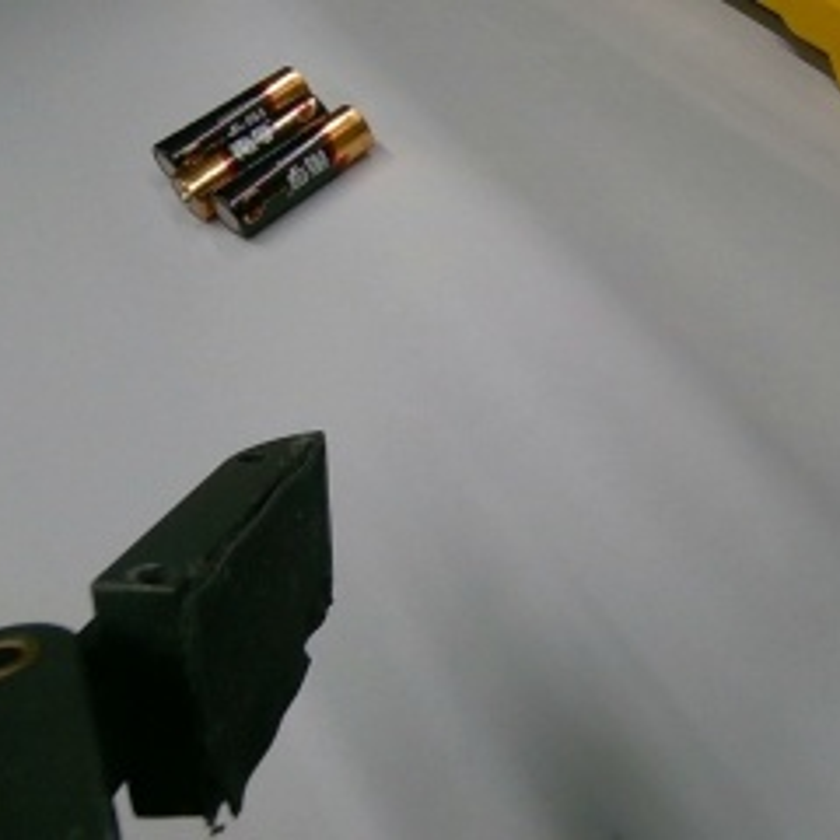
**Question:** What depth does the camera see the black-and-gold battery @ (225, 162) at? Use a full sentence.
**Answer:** From where the picture was taken, the black-and-gold battery @ (225, 162) is about 0.212 meters away.

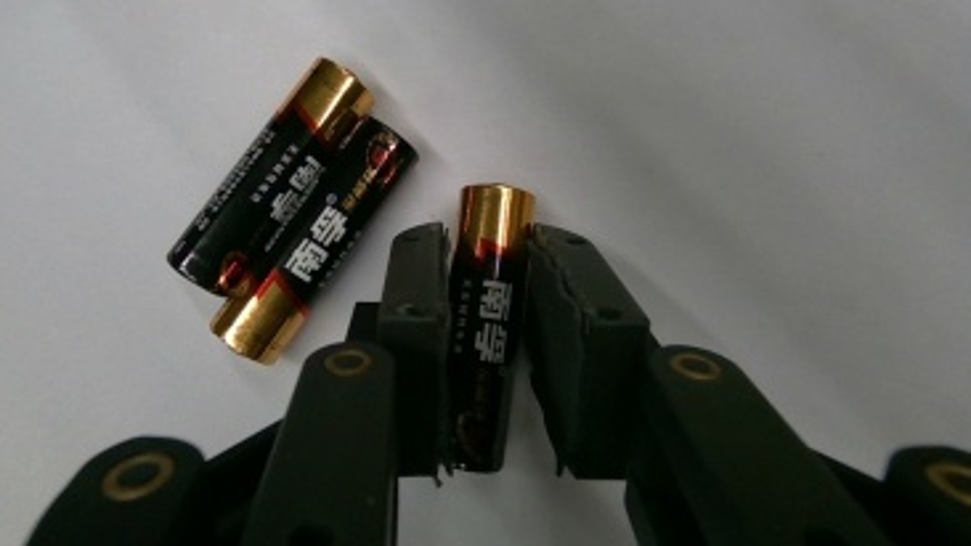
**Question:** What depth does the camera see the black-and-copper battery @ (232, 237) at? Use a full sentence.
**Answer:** From where the picture was taken, the black-and-copper battery @ (232, 237) is about 0.105 meters away.

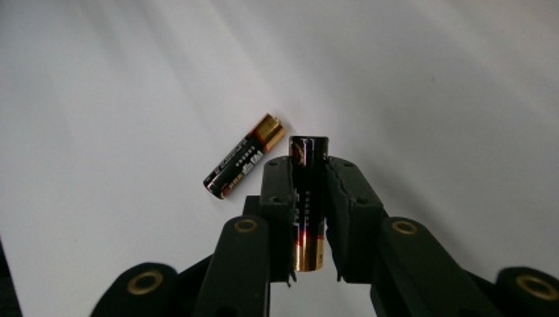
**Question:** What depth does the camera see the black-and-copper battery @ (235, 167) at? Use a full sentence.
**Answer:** From where the picture was taken, the black-and-copper battery @ (235, 167) is about 0.142 meters away.

